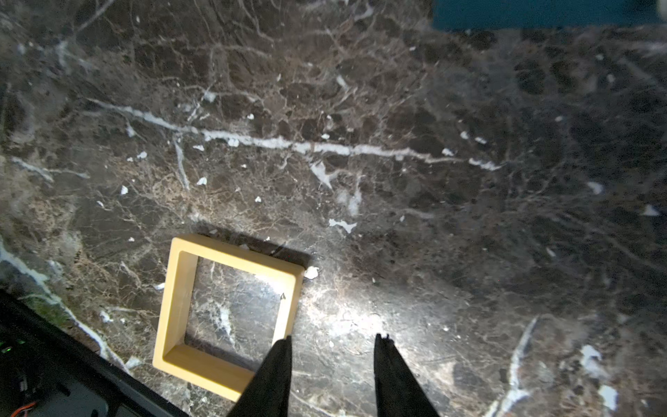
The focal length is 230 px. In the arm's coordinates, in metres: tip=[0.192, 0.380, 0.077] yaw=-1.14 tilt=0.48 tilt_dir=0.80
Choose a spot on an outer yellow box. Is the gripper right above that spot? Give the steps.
Outer yellow box: at (221, 377)
Where the gripper would land: (348, 294)
Gap right in the picture ≈ -0.086 m
Gap up in the picture ≈ -0.055 m
Picture right, in the arm's axes = (cos(yaw), sin(yaw)) = (cos(-1.14), sin(-1.14)) = (0.418, -0.909)
Picture up, in the arm's axes = (-sin(yaw), cos(yaw)) = (0.909, 0.418)
Move = gap right · picture right + gap up · picture up = -0.086 · (0.418, -0.909) + (-0.055) · (0.909, 0.418) = (-0.086, 0.055) m
New position = tip + move = (0.192, 0.380) + (-0.086, 0.055) = (0.106, 0.435) m
Distance to move = √((-0.086)² + 0.055²) = 0.102 m
Lined up (within 0.02 m)? 0.102 ≥ 0.02, so no
